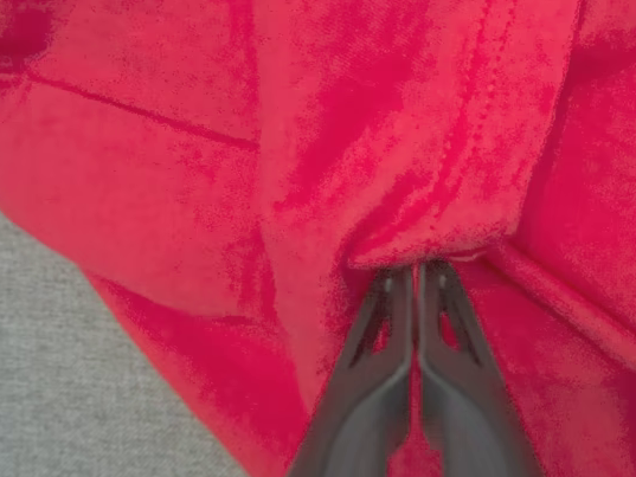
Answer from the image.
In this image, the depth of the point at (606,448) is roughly 0.111 m.
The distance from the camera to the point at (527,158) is 0.106 m.
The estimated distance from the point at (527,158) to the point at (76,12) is 0.096 m.
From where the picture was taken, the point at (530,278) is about 0.111 m away.
